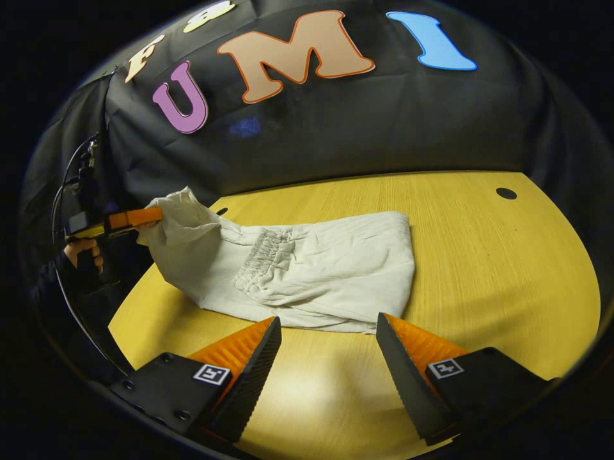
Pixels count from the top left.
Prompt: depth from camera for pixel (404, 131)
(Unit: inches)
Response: 16.0 in

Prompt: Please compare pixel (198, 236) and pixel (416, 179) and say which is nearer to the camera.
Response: pixel (198, 236)

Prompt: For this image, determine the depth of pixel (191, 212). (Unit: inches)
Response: 12.8 in

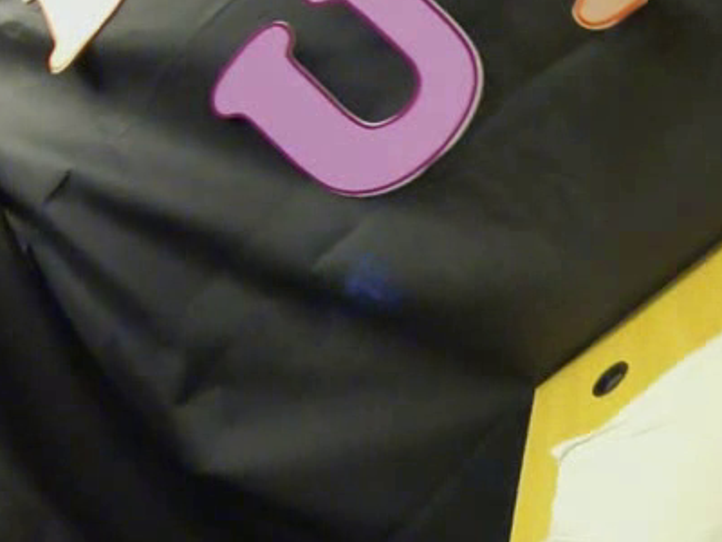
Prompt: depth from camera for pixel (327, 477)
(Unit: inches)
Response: 30.7 in

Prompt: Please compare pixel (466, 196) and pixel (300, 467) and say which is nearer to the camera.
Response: pixel (466, 196)

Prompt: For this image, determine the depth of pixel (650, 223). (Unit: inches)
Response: 24.3 in

